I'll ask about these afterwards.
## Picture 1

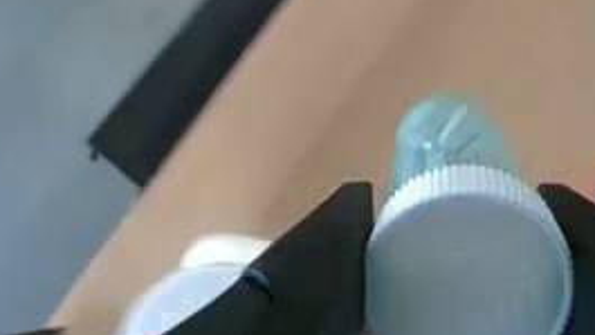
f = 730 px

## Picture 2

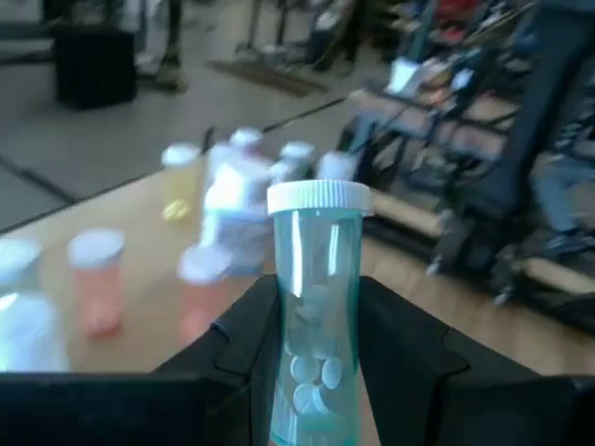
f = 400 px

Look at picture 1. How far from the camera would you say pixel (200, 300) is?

about 16.0 centimetres

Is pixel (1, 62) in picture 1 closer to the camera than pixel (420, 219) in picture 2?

no

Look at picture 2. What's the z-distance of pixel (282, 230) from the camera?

about 9.8 centimetres

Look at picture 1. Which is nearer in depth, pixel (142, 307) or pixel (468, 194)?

pixel (468, 194)

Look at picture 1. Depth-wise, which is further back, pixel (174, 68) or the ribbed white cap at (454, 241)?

pixel (174, 68)

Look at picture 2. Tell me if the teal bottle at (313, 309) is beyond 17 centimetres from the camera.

no

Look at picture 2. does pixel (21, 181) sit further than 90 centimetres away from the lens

yes

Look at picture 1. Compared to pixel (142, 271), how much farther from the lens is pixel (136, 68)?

about 107.6 centimetres

